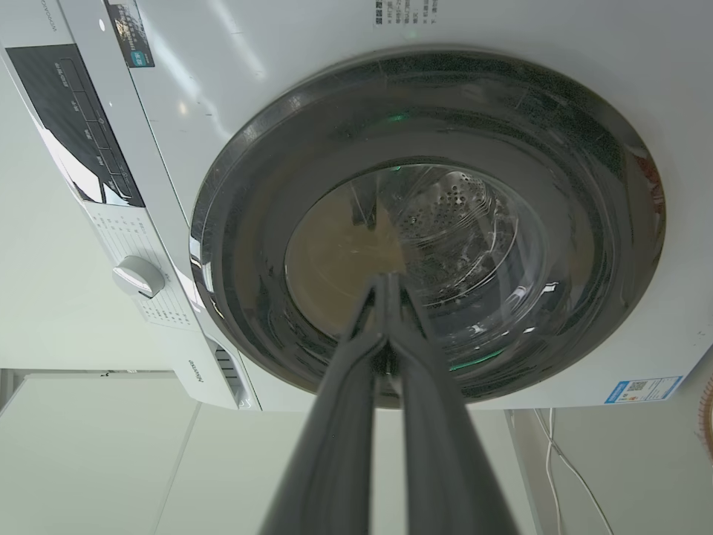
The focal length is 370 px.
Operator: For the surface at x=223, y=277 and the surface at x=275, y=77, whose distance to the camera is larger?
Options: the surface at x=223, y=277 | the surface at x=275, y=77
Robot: the surface at x=223, y=277
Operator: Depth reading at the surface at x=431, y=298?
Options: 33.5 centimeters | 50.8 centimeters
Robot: 50.8 centimeters
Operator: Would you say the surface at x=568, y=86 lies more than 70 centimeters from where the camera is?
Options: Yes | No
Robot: No
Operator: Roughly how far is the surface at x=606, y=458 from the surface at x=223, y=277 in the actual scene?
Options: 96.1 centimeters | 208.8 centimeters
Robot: 96.1 centimeters
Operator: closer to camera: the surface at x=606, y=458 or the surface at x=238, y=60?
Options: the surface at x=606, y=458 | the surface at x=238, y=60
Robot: the surface at x=238, y=60
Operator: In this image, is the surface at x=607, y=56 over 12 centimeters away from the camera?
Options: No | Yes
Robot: Yes
